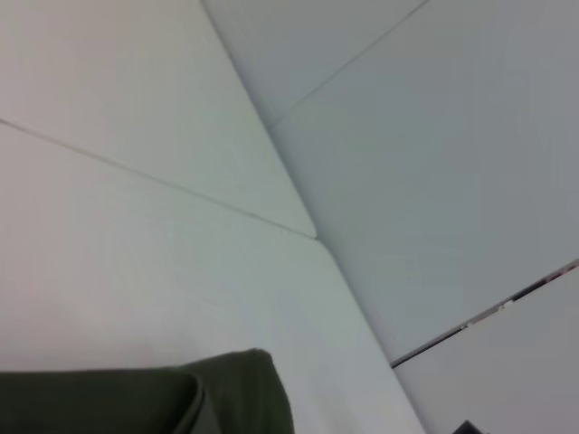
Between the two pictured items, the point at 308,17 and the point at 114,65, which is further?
the point at 308,17

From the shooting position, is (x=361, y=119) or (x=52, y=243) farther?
(x=361, y=119)

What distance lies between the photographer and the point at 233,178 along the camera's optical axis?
0.581 m

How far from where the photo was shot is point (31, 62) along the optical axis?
0.391 metres

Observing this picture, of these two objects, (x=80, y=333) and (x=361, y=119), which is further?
(x=361, y=119)

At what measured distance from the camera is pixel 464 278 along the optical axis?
24.59 inches

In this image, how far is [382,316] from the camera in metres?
0.663

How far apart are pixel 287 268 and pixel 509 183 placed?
0.882 feet

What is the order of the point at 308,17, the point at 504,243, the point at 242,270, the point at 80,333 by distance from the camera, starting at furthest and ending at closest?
1. the point at 308,17
2. the point at 504,243
3. the point at 242,270
4. the point at 80,333

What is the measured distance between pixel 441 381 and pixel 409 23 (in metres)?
0.439

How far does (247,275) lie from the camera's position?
1.566 feet

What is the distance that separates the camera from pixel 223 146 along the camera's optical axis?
2.005 ft

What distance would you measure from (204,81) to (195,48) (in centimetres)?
7.6

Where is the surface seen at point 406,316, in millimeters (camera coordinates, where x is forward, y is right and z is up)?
(649, 145, -113)

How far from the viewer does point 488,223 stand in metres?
0.621

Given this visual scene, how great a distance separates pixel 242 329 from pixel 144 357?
11.5 cm

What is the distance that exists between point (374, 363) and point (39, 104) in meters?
0.423

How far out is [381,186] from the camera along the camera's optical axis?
2.267ft

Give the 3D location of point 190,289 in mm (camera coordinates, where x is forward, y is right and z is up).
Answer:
(390, -66, -49)

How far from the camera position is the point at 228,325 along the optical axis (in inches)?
15.93

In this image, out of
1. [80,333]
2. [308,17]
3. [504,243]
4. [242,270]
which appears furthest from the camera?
[308,17]

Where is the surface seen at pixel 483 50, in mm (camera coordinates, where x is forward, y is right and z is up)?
(653, 235, 200)

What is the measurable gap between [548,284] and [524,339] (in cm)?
6.3
